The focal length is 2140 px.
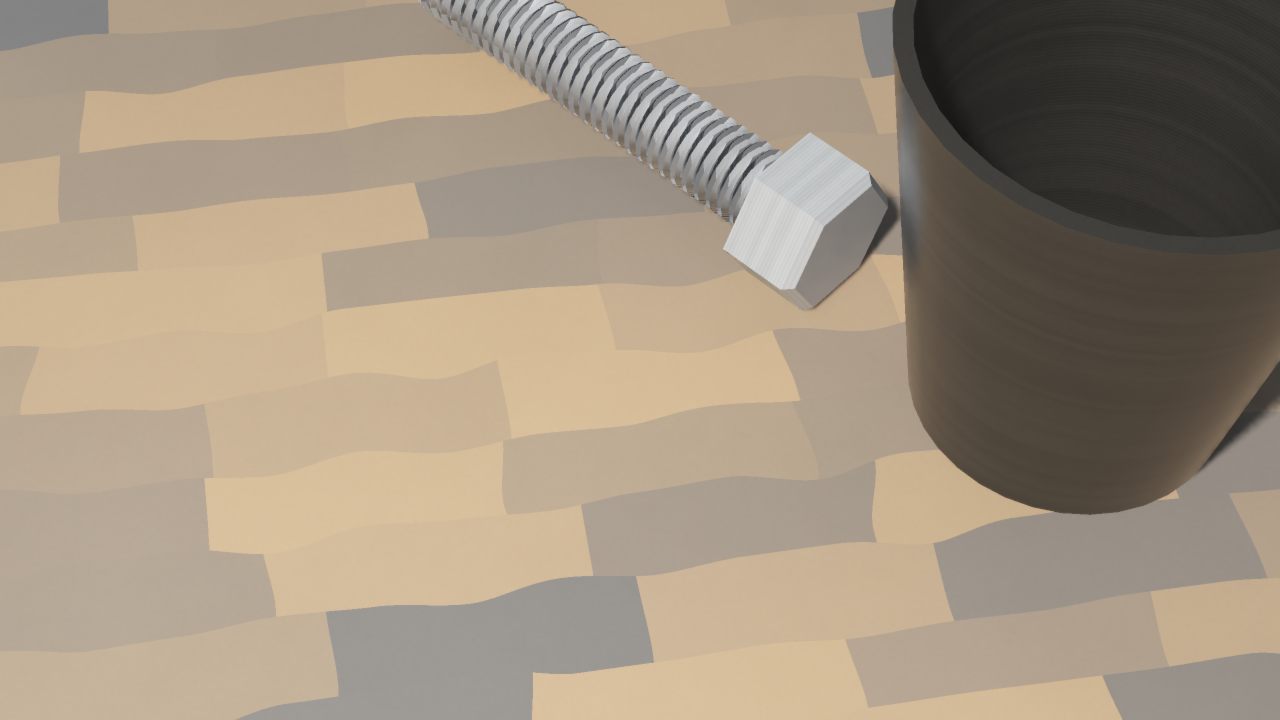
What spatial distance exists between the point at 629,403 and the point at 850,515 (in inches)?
1.67

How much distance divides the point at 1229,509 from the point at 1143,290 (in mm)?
78

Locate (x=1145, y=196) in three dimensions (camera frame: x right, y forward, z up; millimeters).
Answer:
(86, 365, 28)

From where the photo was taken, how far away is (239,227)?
0.385m

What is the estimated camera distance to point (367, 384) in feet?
1.197

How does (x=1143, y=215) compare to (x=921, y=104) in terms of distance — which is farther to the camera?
(x=1143, y=215)

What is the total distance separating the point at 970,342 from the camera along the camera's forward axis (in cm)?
32.2

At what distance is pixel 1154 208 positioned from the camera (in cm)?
36.5

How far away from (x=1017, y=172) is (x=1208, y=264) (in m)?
0.084

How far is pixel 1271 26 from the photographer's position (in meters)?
0.331

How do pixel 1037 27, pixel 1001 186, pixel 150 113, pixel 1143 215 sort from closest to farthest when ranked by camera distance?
pixel 1001 186, pixel 1037 27, pixel 1143 215, pixel 150 113

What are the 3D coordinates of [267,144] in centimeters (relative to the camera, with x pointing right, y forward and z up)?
(-6.9, 39.7, 4.0)

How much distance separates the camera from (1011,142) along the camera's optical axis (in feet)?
1.171

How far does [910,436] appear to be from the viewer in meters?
0.360

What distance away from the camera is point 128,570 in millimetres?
342

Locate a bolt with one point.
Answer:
[714, 160]

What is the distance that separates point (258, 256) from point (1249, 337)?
0.570ft

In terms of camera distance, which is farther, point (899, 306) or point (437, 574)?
point (899, 306)
